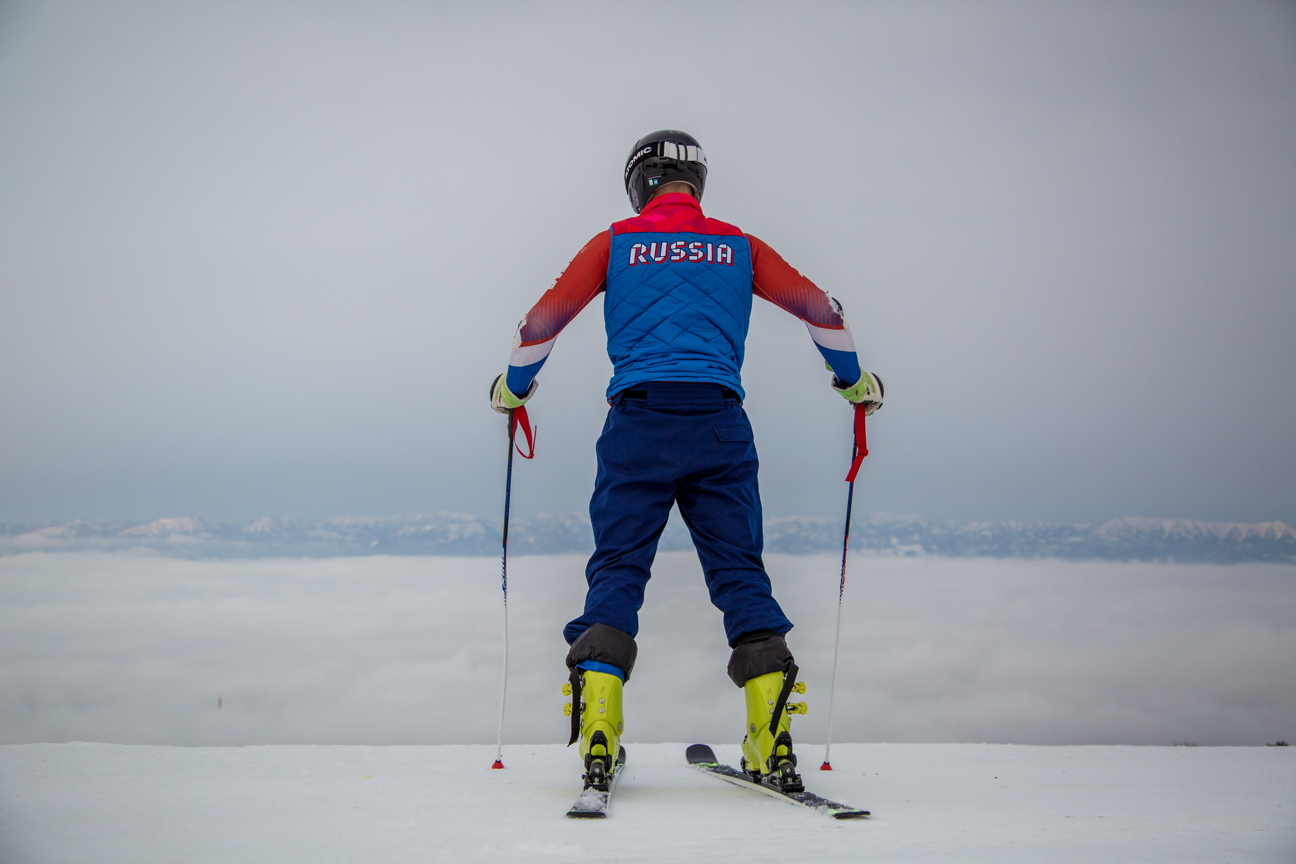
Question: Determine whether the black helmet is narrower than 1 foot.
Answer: Yes.

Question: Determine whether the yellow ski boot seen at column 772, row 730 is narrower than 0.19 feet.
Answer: No.

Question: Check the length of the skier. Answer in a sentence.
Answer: It comes to about 5.7 feet.

